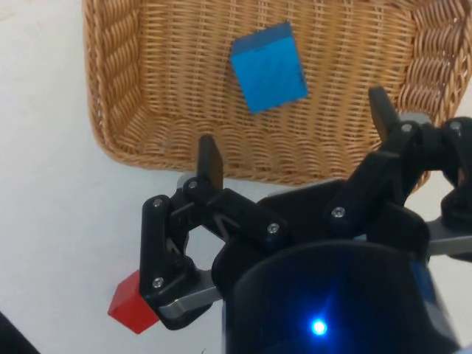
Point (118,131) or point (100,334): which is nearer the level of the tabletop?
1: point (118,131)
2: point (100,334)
2

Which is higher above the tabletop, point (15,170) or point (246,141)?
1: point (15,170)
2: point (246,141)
2

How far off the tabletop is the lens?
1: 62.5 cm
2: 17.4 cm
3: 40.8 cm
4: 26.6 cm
3

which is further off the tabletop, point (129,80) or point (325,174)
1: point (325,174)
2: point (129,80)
1

